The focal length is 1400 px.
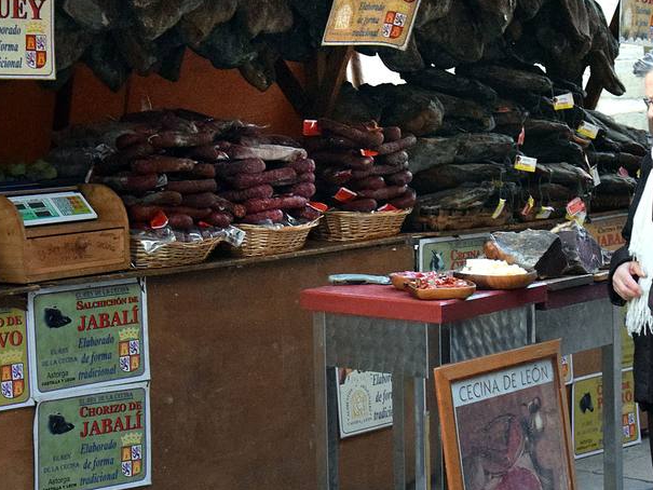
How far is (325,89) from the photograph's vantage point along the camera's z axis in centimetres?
643

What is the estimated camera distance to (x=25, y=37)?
481 centimetres

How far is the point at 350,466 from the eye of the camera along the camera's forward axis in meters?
5.74

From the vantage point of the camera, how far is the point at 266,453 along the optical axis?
5377 millimetres

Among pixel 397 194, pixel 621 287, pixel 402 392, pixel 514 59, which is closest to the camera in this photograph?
pixel 621 287

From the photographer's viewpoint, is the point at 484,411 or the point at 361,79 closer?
the point at 484,411

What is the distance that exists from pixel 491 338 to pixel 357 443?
142 centimetres

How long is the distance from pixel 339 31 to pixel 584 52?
1803mm

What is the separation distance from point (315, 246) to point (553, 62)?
7.05 ft

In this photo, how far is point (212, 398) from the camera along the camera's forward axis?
5175 mm

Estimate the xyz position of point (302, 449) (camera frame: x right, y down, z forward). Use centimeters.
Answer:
(-9, 81, 552)

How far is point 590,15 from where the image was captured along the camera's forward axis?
7119 millimetres

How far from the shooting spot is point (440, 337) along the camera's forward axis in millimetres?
4201

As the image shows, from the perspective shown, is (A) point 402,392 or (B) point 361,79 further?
(B) point 361,79

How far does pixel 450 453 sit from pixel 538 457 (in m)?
0.47

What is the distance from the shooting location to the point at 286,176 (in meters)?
5.52

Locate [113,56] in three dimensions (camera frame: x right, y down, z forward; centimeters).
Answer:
(-80, -71, 521)

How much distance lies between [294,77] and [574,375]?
189cm

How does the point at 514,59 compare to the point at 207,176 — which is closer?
the point at 207,176

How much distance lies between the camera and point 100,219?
485cm

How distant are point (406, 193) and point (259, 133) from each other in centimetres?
76

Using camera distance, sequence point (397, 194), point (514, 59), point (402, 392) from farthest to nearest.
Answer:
point (514, 59)
point (397, 194)
point (402, 392)

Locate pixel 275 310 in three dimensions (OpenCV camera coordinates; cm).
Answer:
(-20, 25, 539)
